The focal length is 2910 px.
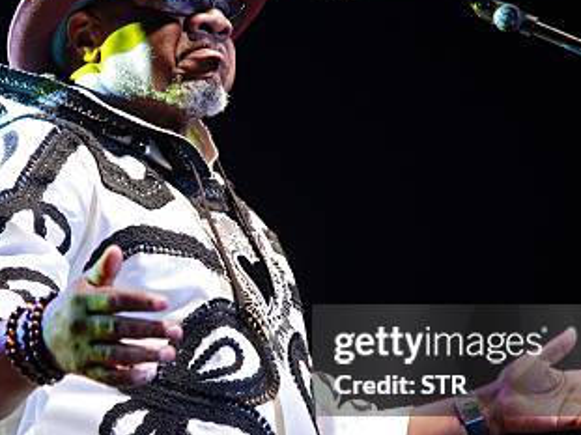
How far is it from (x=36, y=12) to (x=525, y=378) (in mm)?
1314

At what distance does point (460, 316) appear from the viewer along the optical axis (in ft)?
40.6

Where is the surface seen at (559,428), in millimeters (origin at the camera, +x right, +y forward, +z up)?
(577, 6262, -453)

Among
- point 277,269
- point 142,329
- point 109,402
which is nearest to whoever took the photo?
point 142,329

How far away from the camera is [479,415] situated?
6.36m

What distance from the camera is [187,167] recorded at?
590 cm

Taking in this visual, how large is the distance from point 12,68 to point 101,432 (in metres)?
1.26

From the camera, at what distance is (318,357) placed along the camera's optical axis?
23.8 feet

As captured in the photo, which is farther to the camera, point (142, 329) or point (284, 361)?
point (284, 361)

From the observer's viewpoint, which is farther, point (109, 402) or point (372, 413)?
point (372, 413)

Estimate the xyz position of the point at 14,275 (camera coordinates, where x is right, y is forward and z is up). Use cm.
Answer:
(-45, 476, -9)

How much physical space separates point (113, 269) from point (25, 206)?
995 mm

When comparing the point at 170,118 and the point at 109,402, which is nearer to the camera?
the point at 109,402

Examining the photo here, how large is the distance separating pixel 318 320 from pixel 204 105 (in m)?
3.00

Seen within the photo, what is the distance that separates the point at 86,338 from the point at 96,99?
1.81m

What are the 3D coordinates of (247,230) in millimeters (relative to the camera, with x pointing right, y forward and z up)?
(-89, 6015, -27)

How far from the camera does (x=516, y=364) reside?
633 centimetres

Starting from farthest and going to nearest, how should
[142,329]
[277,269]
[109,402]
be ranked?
[277,269]
[109,402]
[142,329]

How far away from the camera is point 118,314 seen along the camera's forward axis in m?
3.99

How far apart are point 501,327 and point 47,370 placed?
773cm

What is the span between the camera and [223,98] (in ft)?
19.6

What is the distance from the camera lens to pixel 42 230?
5.04m

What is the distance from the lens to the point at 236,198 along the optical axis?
6164mm
